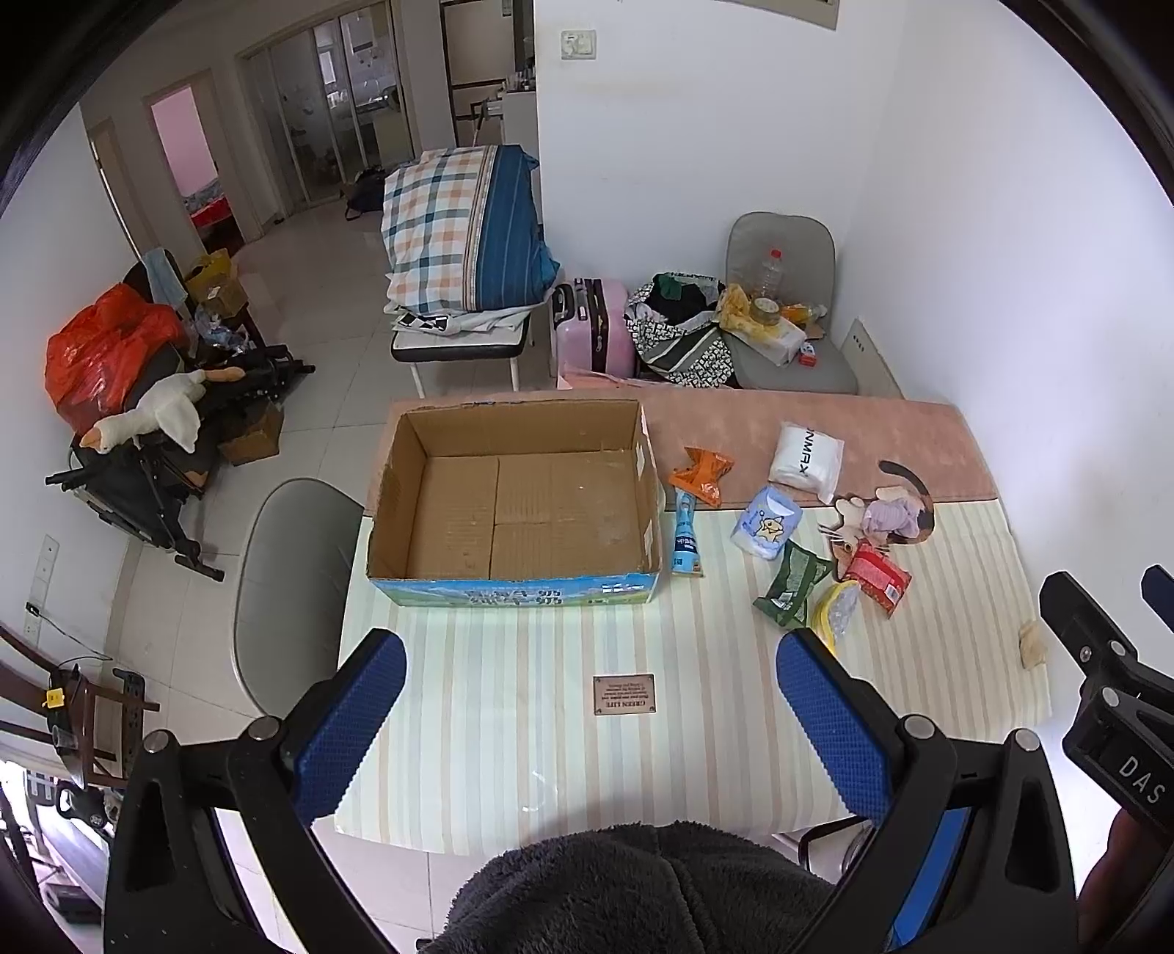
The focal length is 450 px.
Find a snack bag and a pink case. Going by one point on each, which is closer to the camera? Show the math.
Snack bag: at (698, 478), depth: about 65.1 cm
Pink case: at (593, 339), depth: about 124.2 cm
Compare the depths: 65.1 < 124.2
Answer: snack bag
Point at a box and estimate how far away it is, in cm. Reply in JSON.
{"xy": [254, 439], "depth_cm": 152.4}
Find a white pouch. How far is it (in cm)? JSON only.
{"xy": [808, 459], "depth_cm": 65.6}
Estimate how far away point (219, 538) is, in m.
1.386
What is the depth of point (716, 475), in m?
0.662
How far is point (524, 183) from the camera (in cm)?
115.2
